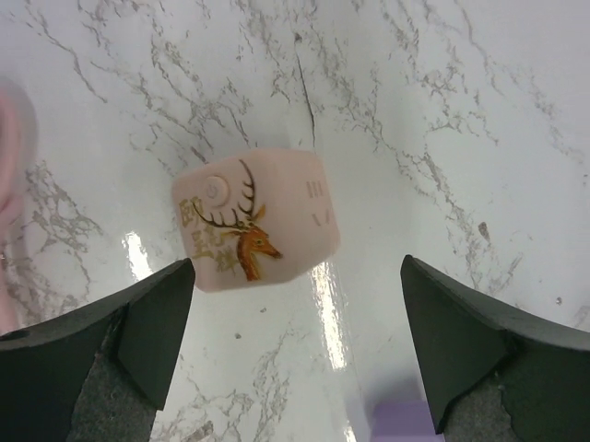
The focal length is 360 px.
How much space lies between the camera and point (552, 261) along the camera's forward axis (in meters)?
0.28

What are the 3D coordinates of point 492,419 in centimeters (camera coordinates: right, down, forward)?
(4.3, 4.4, 8.0)

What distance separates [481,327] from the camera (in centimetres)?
8.3

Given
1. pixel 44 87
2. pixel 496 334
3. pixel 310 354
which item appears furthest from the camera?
pixel 310 354

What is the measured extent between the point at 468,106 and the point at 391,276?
0.13m

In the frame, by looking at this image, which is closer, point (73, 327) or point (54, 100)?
point (73, 327)

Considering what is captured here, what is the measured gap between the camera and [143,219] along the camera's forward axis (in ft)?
0.67

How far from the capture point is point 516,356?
70 mm

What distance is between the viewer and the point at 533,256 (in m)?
0.27

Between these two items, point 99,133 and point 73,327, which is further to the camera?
point 99,133

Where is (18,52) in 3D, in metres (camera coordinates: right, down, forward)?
(-0.142, -0.086, 0.181)

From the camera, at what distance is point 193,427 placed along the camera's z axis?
23.0 centimetres

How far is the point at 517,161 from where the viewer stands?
0.26 metres

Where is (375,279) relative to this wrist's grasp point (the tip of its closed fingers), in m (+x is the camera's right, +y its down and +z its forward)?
(0.052, 0.020, 0.094)

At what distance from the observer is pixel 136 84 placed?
0.638ft

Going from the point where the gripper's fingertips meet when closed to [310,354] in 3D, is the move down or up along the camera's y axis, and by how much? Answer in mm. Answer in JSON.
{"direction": "down", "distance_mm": 70}

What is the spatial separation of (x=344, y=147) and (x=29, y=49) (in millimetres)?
175

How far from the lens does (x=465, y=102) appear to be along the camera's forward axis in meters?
0.24

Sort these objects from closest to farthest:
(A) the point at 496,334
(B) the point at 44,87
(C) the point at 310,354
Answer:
(A) the point at 496,334, (B) the point at 44,87, (C) the point at 310,354

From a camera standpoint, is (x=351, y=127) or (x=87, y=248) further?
(x=351, y=127)

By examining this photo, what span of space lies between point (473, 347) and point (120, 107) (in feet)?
0.65

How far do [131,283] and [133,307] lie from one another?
12.6cm

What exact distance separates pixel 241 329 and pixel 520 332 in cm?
18.0

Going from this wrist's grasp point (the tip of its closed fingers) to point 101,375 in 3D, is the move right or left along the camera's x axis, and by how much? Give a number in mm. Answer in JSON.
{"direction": "left", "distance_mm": 43}

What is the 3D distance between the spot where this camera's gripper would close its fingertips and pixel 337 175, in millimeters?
95

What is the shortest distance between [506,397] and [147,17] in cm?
22.5

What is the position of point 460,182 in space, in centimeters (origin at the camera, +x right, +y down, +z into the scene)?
(11.0, -2.7, 24.7)
